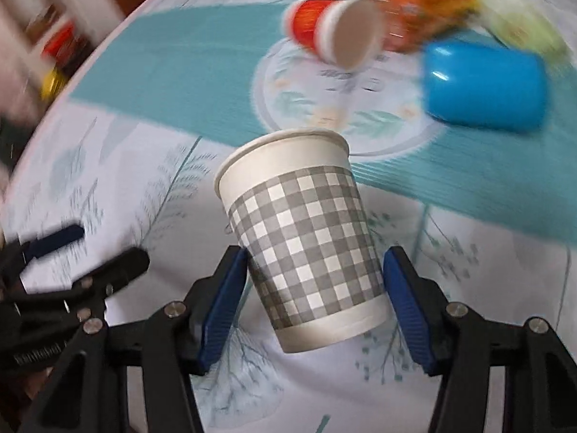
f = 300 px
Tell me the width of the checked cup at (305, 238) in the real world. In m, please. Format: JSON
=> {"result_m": 0.048}
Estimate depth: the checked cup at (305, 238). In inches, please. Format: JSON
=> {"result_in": 4.1}
